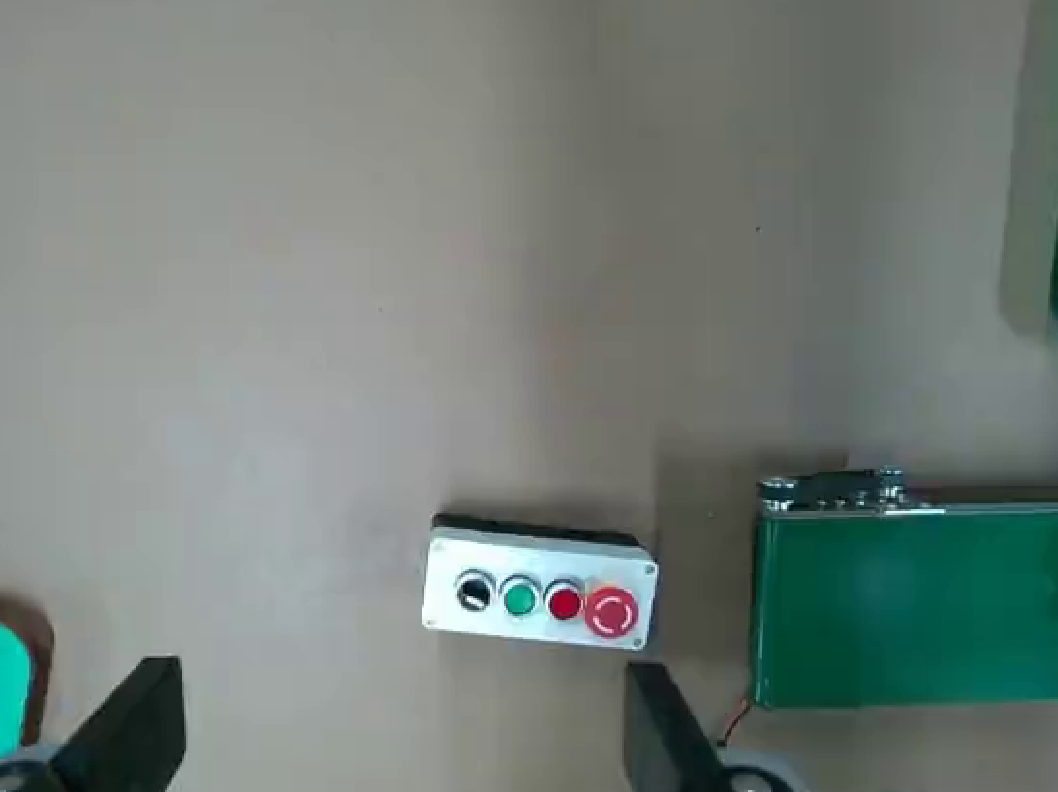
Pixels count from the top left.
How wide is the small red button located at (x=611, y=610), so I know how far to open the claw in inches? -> 1.5 inches.
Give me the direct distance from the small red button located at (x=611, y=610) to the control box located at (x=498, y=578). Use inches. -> 3.3 inches.
